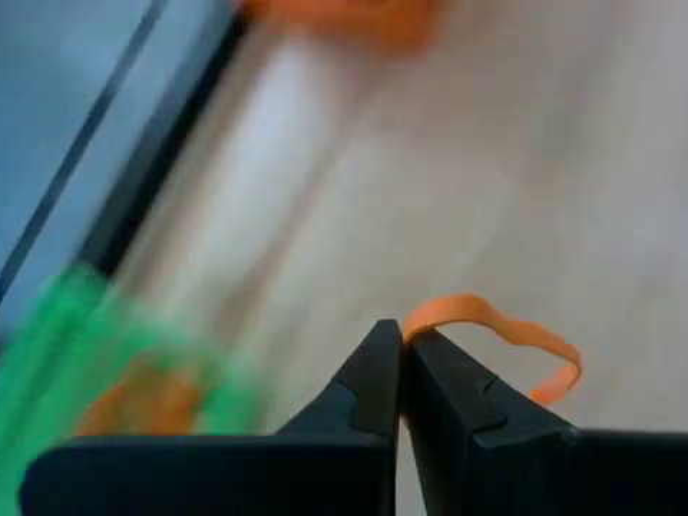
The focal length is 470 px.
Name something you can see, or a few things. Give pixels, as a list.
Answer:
- orange rubber band [502,327]

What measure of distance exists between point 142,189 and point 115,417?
0.410 ft

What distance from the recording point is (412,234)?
221mm

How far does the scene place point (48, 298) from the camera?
8.48 inches

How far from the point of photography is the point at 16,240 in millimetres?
1656

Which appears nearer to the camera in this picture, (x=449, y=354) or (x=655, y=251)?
(x=449, y=354)

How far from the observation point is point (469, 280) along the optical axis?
0.677 feet

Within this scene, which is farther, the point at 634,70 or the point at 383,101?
the point at 383,101

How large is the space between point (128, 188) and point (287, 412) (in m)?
0.15

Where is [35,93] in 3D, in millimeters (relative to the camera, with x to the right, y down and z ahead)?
(-1091, -581, 1673)

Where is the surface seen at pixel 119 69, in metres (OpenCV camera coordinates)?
(-0.793, -0.668, 1.670)

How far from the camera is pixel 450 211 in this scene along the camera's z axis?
217 millimetres

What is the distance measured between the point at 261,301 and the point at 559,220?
5.82 inches

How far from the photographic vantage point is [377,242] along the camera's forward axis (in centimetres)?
22.6

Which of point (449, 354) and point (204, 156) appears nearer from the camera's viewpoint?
point (449, 354)

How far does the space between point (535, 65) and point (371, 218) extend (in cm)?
10.8

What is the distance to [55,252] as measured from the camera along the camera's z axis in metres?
1.54

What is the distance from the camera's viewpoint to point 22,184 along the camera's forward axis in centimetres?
166.2
